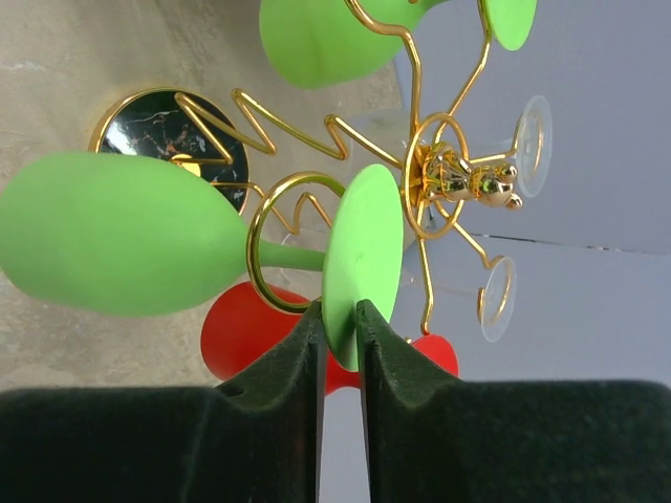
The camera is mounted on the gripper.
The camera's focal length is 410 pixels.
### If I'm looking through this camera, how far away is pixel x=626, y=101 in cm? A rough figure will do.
52cm.

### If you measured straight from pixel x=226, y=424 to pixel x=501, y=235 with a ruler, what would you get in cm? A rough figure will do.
78cm.

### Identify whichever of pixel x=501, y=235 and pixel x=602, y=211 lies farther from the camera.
Pixel x=501, y=235.

